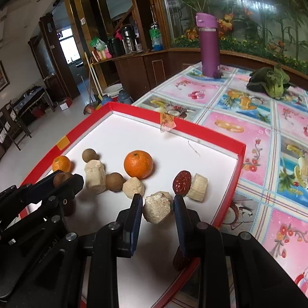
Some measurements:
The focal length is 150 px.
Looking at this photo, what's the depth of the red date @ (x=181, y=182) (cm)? Around 14.6 cm.
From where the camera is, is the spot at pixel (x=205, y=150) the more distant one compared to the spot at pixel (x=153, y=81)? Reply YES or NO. NO.
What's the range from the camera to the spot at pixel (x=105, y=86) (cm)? Around 179.9 cm.
